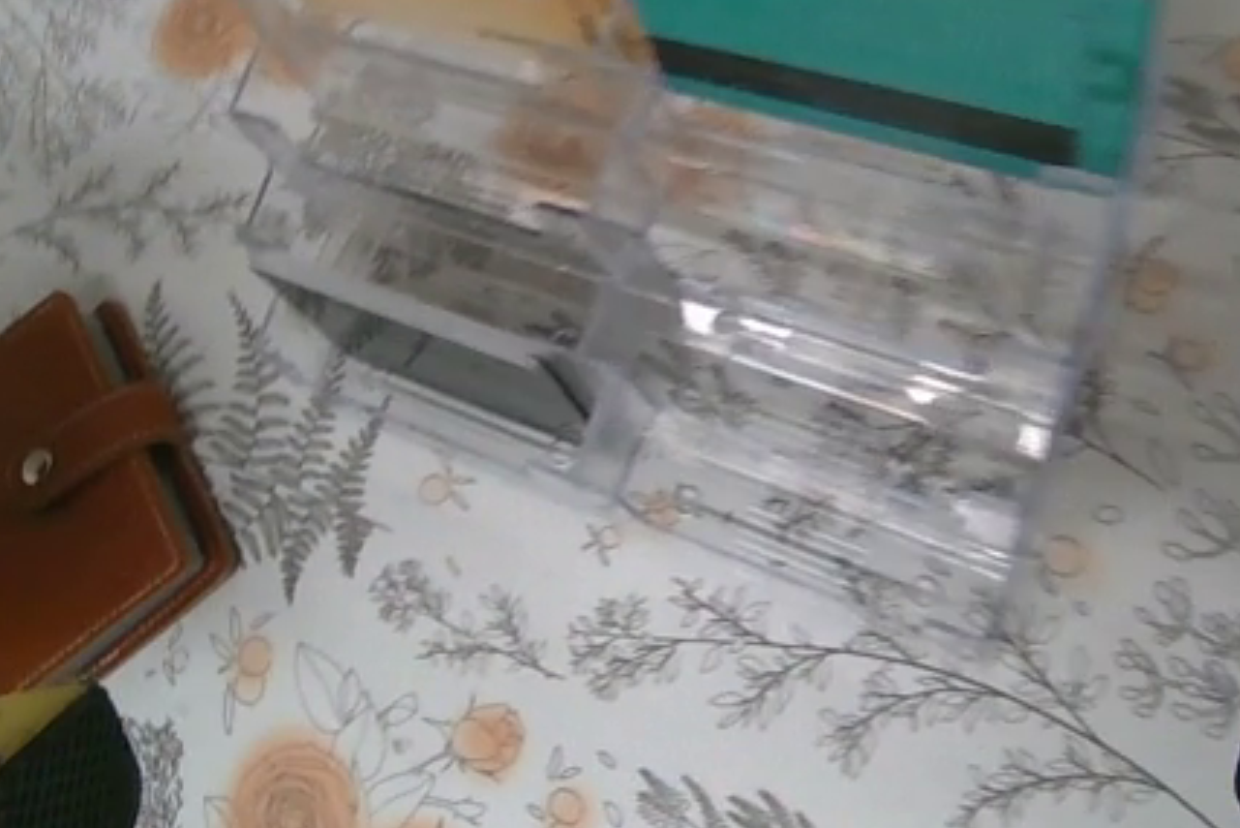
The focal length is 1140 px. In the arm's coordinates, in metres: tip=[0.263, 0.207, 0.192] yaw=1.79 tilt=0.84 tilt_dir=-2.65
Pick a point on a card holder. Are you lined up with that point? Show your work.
Card holder: at (59, 475)
Spot straight below the gripper: (916, 721)
Error right in the picture ≈ -0.226 m
Error up in the picture ≈ 0.068 m
Picture right, in the arm's axes = (cos(yaw), sin(yaw)) = (cos(1.79), sin(1.79)) = (-0.217, 0.976)
Picture up, in the arm's axes = (-sin(yaw), cos(yaw)) = (-0.976, -0.217)
Move = error right × picture right + error up × picture up = -0.226 × (-0.217, 0.976) + 0.068 × (-0.976, -0.217) = (-0.017, -0.235) m
Target = tip + move = (0.263, 0.207) + (-0.017, -0.235) = (0.246, -0.028) m
Length of the move = √((-0.017)² + (-0.235)²) = 0.236 m
Lined up (within 0.02 m)? 0.236 ≥ 0.02, so no
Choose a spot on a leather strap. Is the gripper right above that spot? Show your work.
Leather strap: at (135, 416)
Spot straight below the gripper: (916, 721)
Error right in the picture ≈ -0.208 m
Error up in the picture ≈ 0.084 m
Picture right, in the arm's axes = (cos(yaw), sin(yaw)) = (cos(1.79), sin(1.79)) = (-0.217, 0.976)
Picture up, in the arm's axes = (-sin(yaw), cos(yaw)) = (-0.976, -0.217)
Move = error right × picture right + error up × picture up = -0.208 × (-0.217, 0.976) + 0.084 × (-0.976, -0.217) = (-0.037, -0.221) m
Target = tip + move = (0.263, 0.207) + (-0.037, -0.221) = (0.226, -0.014) m
Length of the move = √((-0.037)² + (-0.221)²) = 0.224 m
Lined up (within 0.02 m)? 0.224 ≥ 0.02, so no
